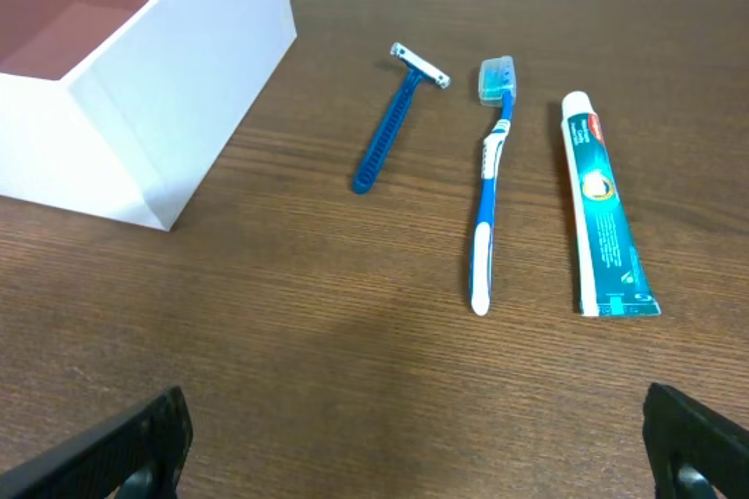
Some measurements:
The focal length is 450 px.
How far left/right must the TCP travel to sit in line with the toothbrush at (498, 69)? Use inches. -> right 2.4 inches
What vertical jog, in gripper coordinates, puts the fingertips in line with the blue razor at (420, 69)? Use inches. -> up 2.2 inches
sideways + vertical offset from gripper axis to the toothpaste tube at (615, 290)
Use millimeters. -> right 97 millimeters, then down 35 millimeters
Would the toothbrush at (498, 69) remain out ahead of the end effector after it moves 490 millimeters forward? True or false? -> false
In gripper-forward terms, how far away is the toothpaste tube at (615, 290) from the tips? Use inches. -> 4.4 inches
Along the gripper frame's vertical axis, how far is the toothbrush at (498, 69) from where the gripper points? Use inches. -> up 2.2 inches
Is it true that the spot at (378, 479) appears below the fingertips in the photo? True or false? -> true
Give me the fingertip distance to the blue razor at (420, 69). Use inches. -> 10.0 inches
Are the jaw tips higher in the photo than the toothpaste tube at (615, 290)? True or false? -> false
